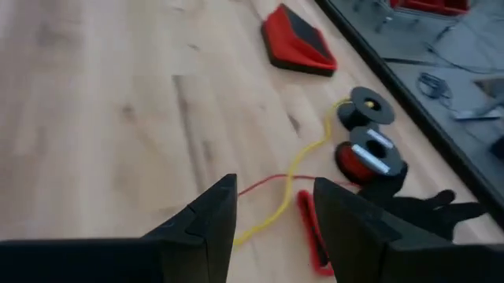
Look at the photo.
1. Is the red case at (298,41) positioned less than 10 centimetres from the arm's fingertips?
no
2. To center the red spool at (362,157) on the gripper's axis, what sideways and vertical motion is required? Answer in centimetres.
right: 10.5 centimetres; down: 5.4 centimetres
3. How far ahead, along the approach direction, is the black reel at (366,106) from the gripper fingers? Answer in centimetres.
23.4 centimetres
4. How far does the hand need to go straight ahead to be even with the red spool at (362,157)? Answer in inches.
6.0 inches
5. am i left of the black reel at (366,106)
yes
